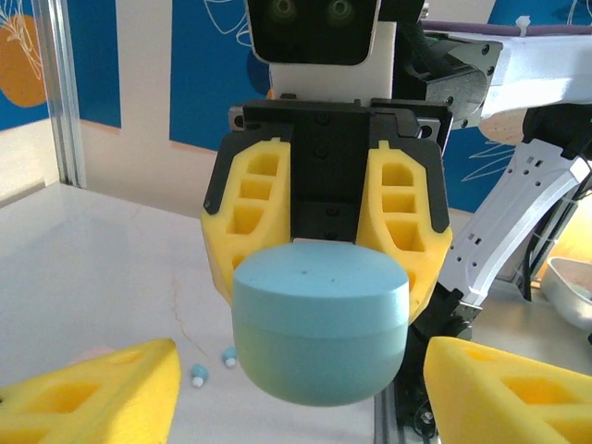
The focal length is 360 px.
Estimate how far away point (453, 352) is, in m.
0.08
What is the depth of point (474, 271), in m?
0.42
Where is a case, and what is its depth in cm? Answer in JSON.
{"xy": [319, 324], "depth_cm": 6.7}
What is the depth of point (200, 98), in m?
0.73
